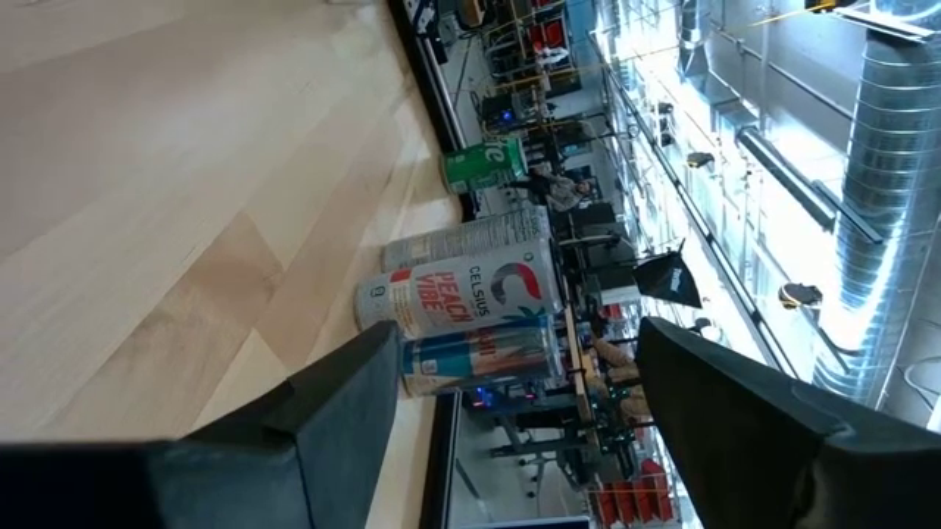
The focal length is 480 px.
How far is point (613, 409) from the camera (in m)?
3.469
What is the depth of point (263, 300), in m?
0.274
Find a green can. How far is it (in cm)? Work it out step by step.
Pixel: (485, 166)
Endpoints: (479, 144), (488, 187)
Apparent size = √((488 − 479)² + (187 − 144)²) = 44 px
True size ≈ 6.5 cm
Distance from the camera = focal length × true size ÷ apparent size = 480 × 6.5 ÷ 44 = 70.9 cm
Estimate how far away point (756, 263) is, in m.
4.302
